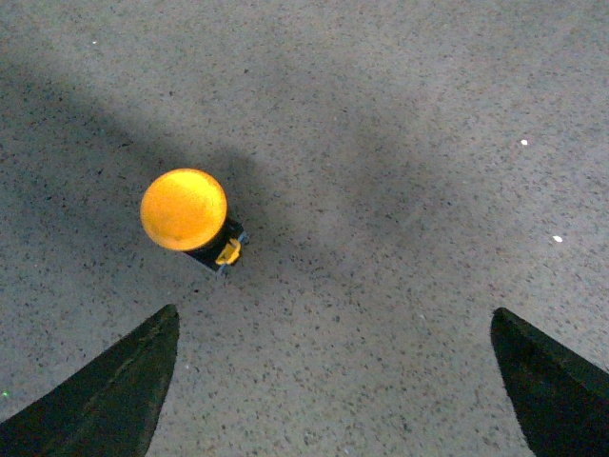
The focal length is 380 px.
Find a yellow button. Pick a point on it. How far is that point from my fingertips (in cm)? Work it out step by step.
Where the fingertips would meet: at (334, 318), depth: about 10.0 cm
Yellow button: at (185, 207), depth: about 16.9 cm
Ahead = object depth - fingertip depth = 16.9 - 10.0 = 6.9 cm
Right of the fingertips: about -6.1 cm
Down from the fingertips: about -3.4 cm
Distance = sqrt(ahead^2 + right^2 + down^2) = sqrt(6.9^2 + (-6.1)^2 + (-3.4)^2) = 9.8 cm
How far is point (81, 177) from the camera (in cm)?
25.2
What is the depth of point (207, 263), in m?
0.20
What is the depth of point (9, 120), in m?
0.27
